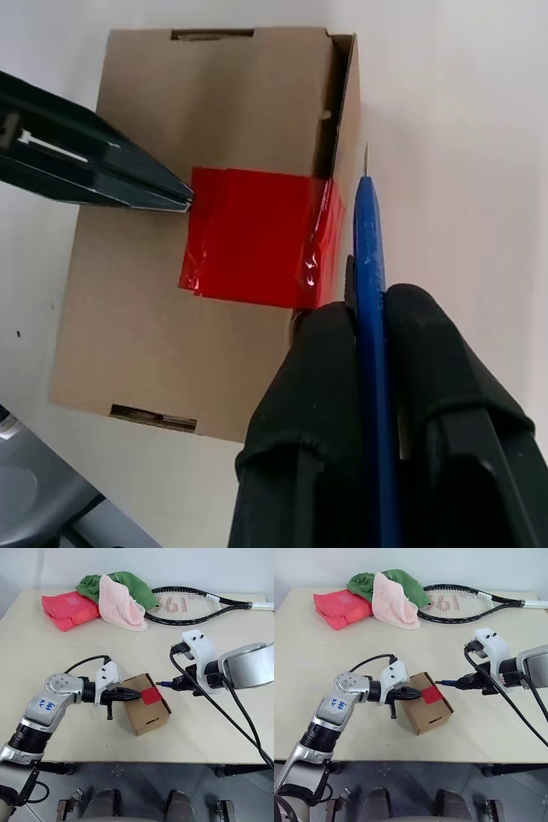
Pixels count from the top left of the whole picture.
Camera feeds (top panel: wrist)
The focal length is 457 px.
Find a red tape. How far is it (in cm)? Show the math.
Pixel: (257, 235)
Edge pixels: (254, 304), (270, 173)
Span in the image = sqrt((270 - 254)^2 + (304 - 173)^2) = 132 px
Physical span ≈ 4.2 cm
Distance = focal length * physical span / span in the image = 457 * 4.2 / 132 = 14.5 cm
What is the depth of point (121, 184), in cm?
13.9
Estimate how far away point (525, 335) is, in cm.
19.2
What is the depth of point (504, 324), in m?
0.194
